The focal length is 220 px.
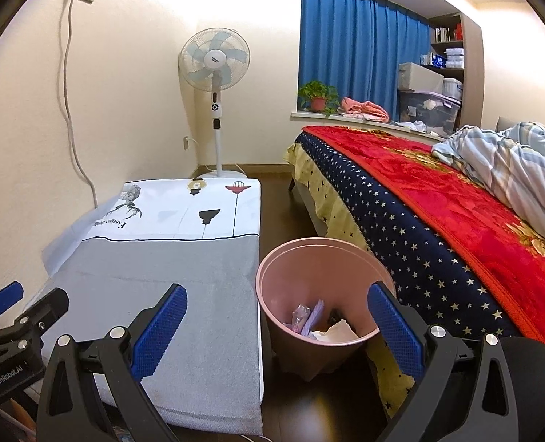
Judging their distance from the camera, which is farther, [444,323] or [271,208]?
[271,208]

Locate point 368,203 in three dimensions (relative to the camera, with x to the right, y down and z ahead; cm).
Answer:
(20.2, -3.7, 44.1)

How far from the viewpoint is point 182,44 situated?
3.223ft

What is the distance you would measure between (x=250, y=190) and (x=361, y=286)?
401mm

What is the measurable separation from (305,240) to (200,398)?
1.148 feet

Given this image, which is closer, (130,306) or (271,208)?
(130,306)

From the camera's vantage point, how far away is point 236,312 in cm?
29.6

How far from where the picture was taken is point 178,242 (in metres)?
0.440

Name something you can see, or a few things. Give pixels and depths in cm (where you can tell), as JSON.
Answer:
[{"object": "striped quilt", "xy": [513, 157]}, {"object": "potted plant", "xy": [318, 95], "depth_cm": 165.0}, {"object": "trash", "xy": [336, 333], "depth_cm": 42.9}, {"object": "dark floor", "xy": [273, 211], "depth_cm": 128.6}, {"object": "pink bin", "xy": [313, 277], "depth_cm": 49.2}, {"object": "standing fan", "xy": [215, 63], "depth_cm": 102.9}]

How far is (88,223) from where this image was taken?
1.499ft

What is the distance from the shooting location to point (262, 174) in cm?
177.2

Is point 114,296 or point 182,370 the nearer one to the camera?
point 182,370

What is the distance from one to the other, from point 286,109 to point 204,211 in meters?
1.320

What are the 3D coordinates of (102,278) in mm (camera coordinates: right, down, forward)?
(-329, 108, 328)

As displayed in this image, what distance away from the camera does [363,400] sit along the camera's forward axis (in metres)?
0.382

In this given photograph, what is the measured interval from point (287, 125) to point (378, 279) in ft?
4.897

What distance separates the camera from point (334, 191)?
624mm

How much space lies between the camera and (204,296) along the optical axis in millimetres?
319
